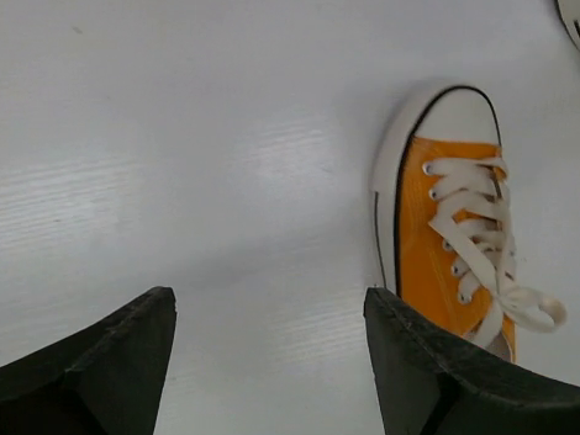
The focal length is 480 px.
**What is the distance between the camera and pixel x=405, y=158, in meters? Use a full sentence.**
From the viewpoint of this photo, pixel x=405, y=158 is 0.319 meters away.

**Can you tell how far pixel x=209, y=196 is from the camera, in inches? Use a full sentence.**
In camera coordinates, pixel x=209, y=196 has a depth of 12.3 inches.

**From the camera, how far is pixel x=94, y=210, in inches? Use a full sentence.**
The distance between the lens and pixel x=94, y=210 is 11.6 inches.

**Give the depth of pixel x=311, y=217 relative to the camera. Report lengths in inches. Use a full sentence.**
The distance from the camera to pixel x=311, y=217 is 13.1 inches.

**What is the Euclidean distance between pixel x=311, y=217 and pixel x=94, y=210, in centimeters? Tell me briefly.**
Straight-line distance, pixel x=311, y=217 to pixel x=94, y=210: 13.9 centimeters.

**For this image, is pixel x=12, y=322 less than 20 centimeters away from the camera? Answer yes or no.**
no

